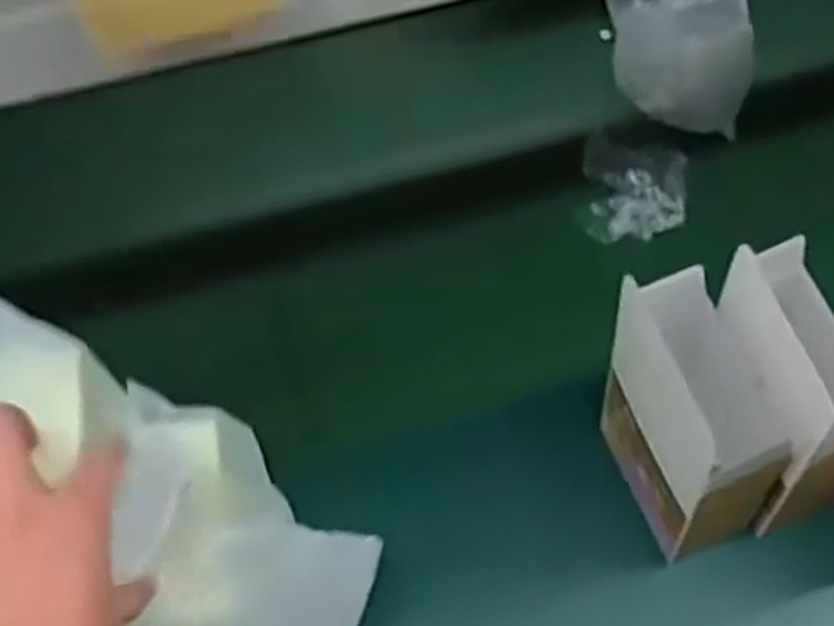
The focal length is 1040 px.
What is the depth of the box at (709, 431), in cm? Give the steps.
Opposite edges: (623, 280), (746, 530)
Real size: about 18.3 cm
Apparent size = sqrt((746 - 623)^2 + (530 - 280)^2) = 279 px
Depth = focal length * real size / apparent size = 1040 * 18.3 / 279 = 68.2 cm
